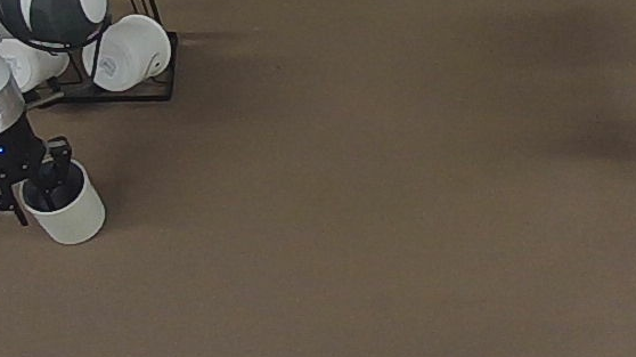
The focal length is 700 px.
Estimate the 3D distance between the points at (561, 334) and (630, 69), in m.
0.469
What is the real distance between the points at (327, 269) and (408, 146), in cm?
22.7
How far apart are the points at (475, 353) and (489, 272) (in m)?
0.109
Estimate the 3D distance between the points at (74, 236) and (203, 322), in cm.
20.8
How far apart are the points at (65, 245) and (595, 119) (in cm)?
78.6
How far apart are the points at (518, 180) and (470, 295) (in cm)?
19.4
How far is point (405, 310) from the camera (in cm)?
89.8
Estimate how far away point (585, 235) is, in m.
0.965
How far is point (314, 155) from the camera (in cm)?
103.0
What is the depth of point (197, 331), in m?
0.876
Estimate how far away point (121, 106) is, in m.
1.075
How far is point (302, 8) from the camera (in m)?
1.208
